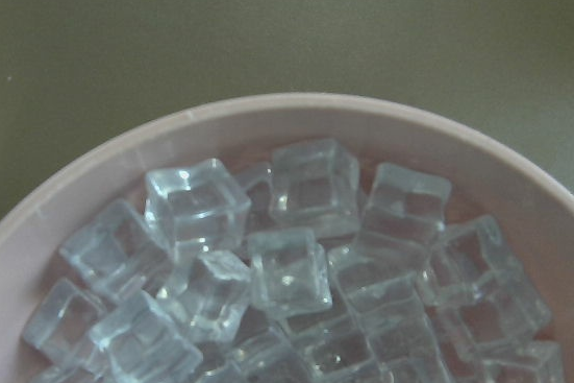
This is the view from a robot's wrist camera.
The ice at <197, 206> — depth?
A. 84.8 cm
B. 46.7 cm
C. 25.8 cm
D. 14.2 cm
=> D
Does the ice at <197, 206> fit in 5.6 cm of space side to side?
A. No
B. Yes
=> B
